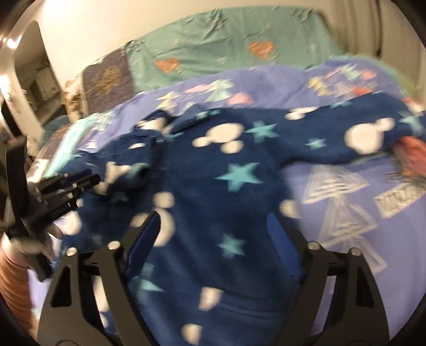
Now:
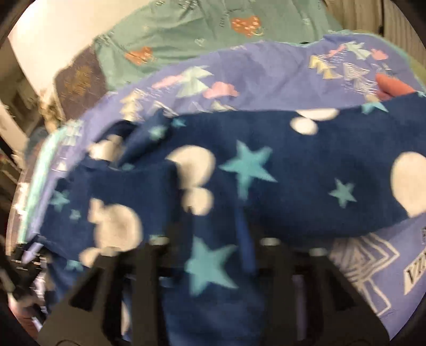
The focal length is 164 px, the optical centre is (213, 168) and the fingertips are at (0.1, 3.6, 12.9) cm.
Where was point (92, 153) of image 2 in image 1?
[143, 126]
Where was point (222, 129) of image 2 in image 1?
[246, 116]
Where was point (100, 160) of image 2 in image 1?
[152, 130]
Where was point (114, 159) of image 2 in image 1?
[166, 129]
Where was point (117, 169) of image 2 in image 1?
[169, 135]
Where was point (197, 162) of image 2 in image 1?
[231, 129]
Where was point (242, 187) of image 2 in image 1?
[258, 138]
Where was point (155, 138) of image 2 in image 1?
[202, 117]
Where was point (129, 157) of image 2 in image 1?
[180, 128]
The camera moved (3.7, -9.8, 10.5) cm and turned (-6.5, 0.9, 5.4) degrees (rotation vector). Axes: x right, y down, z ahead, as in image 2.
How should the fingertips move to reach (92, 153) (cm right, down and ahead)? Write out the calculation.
Match in image 1: (143, 126)
Lens distortion: too large to triangulate
Depth by eye ≈ 23.9 cm
Right of the camera ≈ -22.1 cm
Down from the camera ≈ -2.8 cm
Offset = (right, down, depth) - fingertips = (-22.1, -2.8, 23.9) - (0.1, 3.6, 12.9) = (-22.2, -6.4, 11.0) cm
Between the fingers? no
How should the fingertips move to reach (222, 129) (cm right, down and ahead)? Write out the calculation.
Match in image 1: (246, 116)
Lens distortion: too large to triangulate
Depth by eye ≈ 19.2 cm
Right of the camera = (x - centre x) * depth / focal length = (222 - 213) * 19.2 / 164 = 1.1 cm
Down from the camera = (y - centre y) * depth / focal length = (129 - 168) * 19.2 / 164 = -4.6 cm
Offset = (right, down, depth) - fingertips = (1.1, -4.6, 19.2) - (0.1, 3.6, 12.9) = (1.0, -8.2, 6.3) cm
Between the fingers? no
